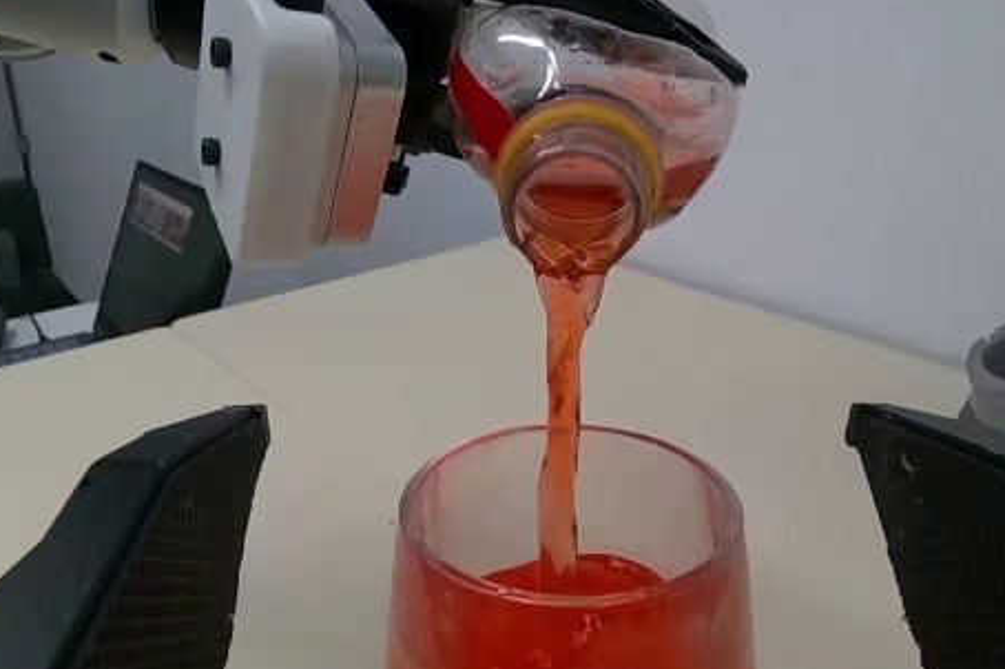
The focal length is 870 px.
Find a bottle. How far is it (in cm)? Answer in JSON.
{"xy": [596, 125], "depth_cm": 16.9}
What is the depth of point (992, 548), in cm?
7.5
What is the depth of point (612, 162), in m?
0.167
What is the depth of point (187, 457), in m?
0.078
